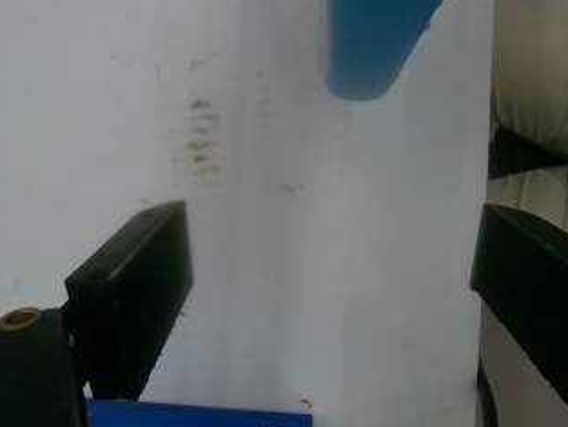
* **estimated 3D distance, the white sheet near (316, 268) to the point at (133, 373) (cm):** 27
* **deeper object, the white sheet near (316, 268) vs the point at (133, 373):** white sheet near (316, 268)
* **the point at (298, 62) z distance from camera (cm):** 32
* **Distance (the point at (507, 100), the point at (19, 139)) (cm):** 51
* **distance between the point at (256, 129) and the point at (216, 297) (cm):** 15
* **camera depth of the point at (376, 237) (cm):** 33
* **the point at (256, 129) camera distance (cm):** 33
